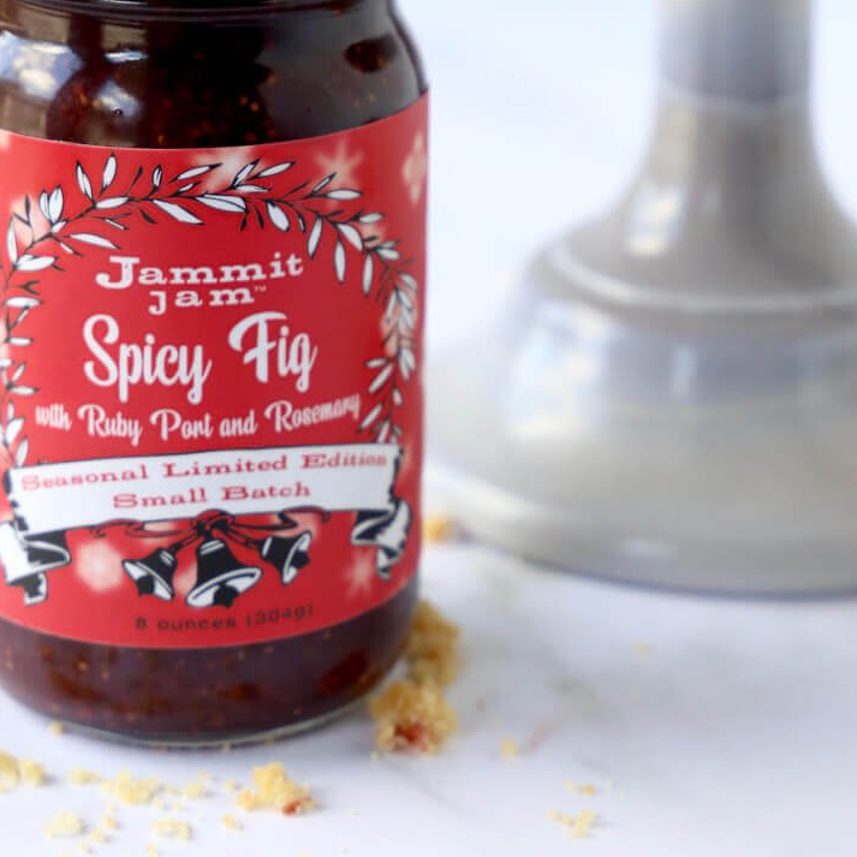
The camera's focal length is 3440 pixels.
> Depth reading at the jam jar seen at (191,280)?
roughly 43.9 centimeters
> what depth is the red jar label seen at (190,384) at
roughly 44.2 centimeters
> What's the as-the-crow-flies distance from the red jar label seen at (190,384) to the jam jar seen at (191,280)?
roughly 1.4 centimeters
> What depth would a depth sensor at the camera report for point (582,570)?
roughly 51.6 centimeters
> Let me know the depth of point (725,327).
roughly 53.0 centimeters
